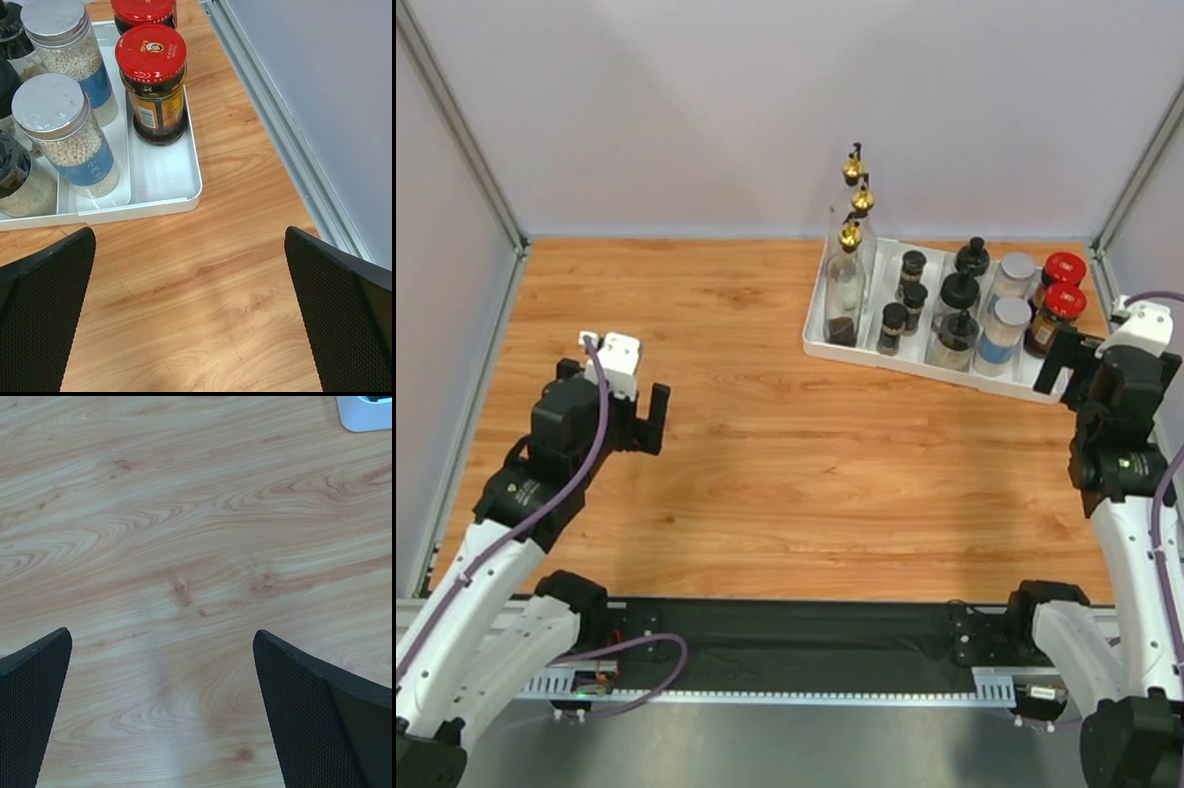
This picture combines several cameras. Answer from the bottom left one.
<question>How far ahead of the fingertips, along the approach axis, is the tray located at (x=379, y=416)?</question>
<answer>Roughly 28.5 cm ahead of the tips.</answer>
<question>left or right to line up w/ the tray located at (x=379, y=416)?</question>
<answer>I'd say right.</answer>
